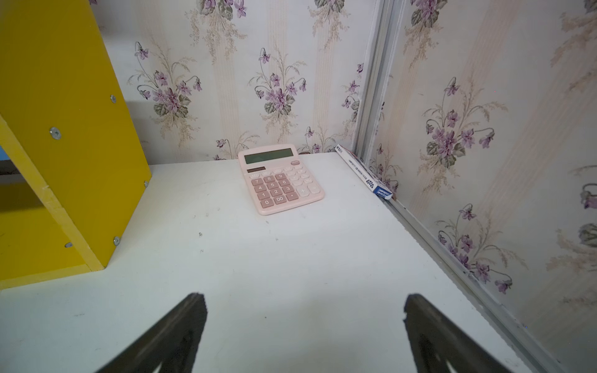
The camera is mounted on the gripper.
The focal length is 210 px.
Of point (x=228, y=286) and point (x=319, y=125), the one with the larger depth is point (x=319, y=125).
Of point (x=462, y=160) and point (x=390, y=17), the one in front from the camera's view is point (x=462, y=160).
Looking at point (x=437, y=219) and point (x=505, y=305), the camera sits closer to point (x=505, y=305).
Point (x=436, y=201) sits 37.8 cm from the camera.
